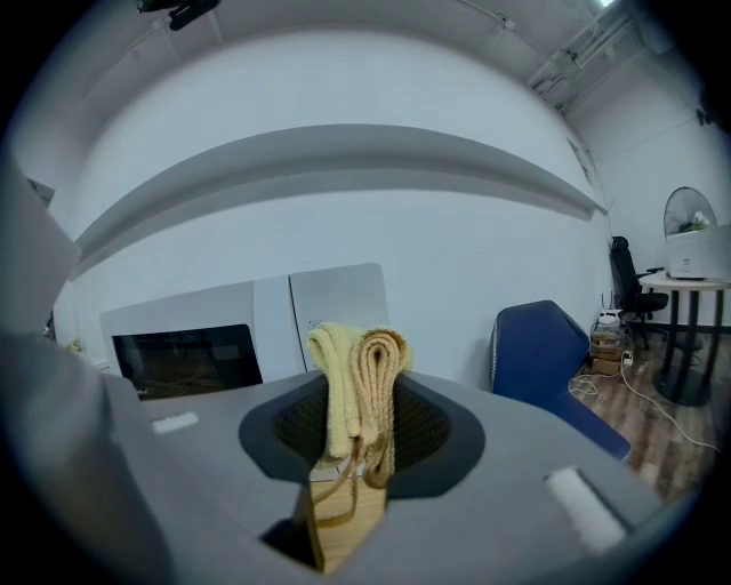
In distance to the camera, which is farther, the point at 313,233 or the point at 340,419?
the point at 313,233

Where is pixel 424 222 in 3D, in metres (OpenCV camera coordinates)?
(0.223, -0.243, 0.616)

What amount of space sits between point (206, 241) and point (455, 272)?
95.6cm

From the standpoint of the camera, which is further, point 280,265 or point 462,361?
point 462,361

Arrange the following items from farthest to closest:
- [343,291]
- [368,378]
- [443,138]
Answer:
1. [443,138]
2. [343,291]
3. [368,378]

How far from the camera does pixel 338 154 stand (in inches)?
22.29

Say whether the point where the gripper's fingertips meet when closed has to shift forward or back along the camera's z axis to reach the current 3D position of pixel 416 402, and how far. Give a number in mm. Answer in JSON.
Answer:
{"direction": "back", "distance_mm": 33}

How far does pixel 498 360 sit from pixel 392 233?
563 mm

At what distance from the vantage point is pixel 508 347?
1.498 feet

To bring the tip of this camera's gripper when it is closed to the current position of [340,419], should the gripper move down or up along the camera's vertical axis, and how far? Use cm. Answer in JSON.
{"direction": "down", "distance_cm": 2.5}

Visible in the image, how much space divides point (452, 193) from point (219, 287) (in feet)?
2.710

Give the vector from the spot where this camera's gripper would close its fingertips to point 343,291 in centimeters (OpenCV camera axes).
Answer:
(-1.1, -4.8, 3.6)

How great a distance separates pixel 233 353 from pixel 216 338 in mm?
22

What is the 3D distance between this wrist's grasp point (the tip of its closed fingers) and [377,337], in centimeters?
3.1

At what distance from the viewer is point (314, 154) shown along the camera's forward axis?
1.783 feet

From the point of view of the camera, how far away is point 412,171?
625 mm

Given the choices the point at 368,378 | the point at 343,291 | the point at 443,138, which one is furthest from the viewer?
the point at 443,138

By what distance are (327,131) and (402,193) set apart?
0.347m

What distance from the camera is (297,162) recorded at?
1.833ft

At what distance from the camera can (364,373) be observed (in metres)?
0.084

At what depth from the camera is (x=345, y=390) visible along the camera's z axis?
85mm

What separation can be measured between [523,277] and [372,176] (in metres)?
0.848

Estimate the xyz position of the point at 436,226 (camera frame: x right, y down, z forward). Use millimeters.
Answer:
(276, -230, 623)

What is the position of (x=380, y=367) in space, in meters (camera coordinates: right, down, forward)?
(0.008, 0.043, 0.087)

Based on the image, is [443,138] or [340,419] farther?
[443,138]

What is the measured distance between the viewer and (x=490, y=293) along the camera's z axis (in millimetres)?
642

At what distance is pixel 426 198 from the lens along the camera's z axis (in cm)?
62.5
